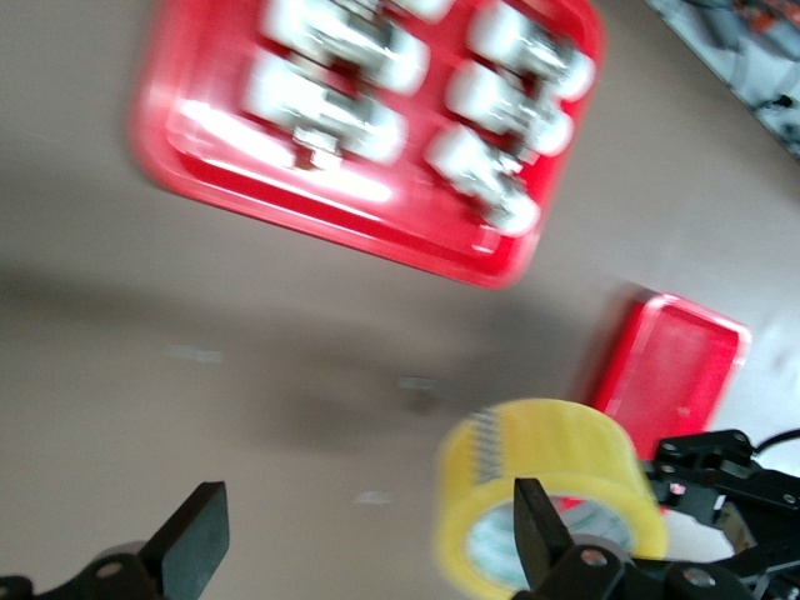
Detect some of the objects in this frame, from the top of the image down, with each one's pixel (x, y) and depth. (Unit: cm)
1. white and metal fitting: [326, 33]; 31.7 cm
2. white and metal fitting: [499, 33]; 36.8 cm
3. white and metal fitting: [279, 91]; 30.8 cm
4. white and metal fitting: [476, 93]; 37.7 cm
5. small red tray: [190, 131]; 32.6 cm
6. white and metal fitting: [476, 169]; 39.3 cm
7. small red tray: [674, 359]; 67.4 cm
8. yellow tape roll: [589, 466]; 24.5 cm

